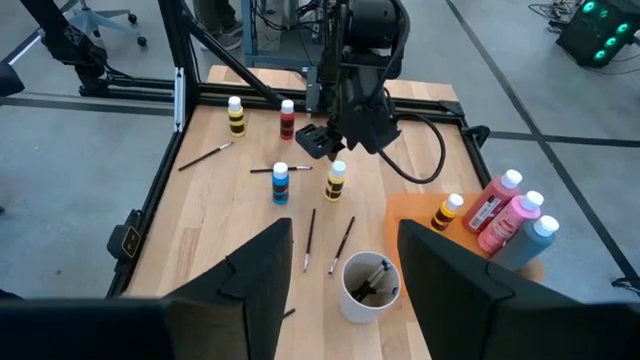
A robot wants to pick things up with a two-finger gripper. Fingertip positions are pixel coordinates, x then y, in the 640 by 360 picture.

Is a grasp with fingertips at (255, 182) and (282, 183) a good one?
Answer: No

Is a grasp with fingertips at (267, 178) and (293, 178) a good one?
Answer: Yes

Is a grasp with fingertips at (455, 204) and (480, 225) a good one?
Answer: No

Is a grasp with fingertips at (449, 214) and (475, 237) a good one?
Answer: No

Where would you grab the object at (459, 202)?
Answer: [[437, 201], [461, 217]]

